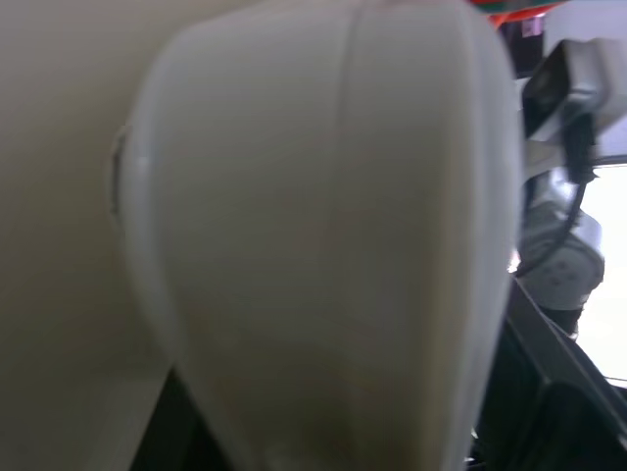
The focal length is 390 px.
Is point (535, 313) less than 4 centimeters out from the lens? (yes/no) no
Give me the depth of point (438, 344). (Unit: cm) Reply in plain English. Roughly 6.4 centimeters.
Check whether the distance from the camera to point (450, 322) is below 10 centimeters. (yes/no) yes
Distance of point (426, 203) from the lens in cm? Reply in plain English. 6.3 centimeters.
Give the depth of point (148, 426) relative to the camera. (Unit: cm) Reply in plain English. Estimated at 6.3 centimeters.
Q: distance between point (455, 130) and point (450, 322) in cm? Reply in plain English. Around 3.2 centimeters.
